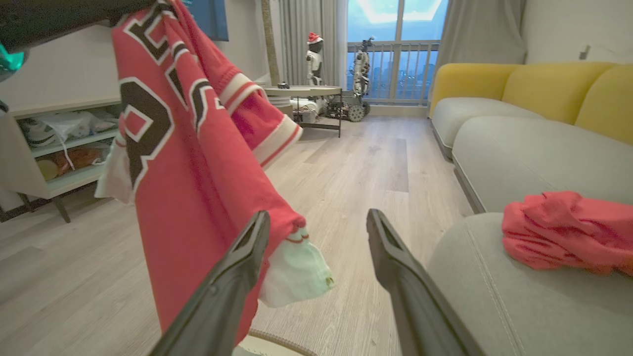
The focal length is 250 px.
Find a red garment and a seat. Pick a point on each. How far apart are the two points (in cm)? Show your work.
Red garment: at (565, 230), depth ≈ 30.4 cm
Seat: at (552, 312), depth ≈ 27.8 cm
Difference across the image ≈ 9.8 cm
Depth difference = 30.4 − 27.8 = 2.6 cm
Distance = √(difference across the image² + depth difference²) = √(9.8² + 2.6²) = 10.1 cm
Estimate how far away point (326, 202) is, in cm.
125.1
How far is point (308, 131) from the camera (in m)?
2.693
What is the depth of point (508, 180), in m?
0.818
